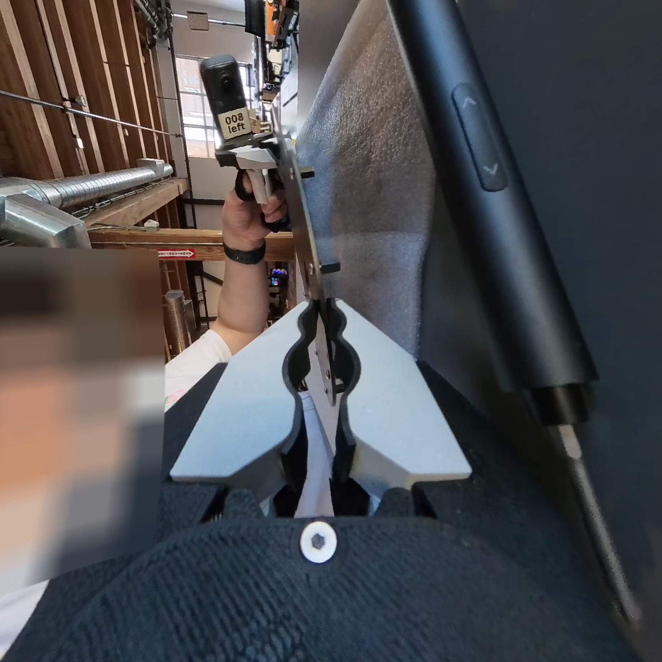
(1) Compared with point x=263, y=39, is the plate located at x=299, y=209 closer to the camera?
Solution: Yes.
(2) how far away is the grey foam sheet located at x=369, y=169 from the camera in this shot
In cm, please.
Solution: I'd estimate 15.3 cm.
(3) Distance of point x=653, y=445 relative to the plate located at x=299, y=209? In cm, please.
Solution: Estimated: 14.0 cm.
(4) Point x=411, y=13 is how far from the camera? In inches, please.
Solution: It's about 3.3 in away.
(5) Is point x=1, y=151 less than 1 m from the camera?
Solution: No.
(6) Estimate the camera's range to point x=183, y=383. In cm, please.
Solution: The camera is 46.7 cm from point x=183, y=383.
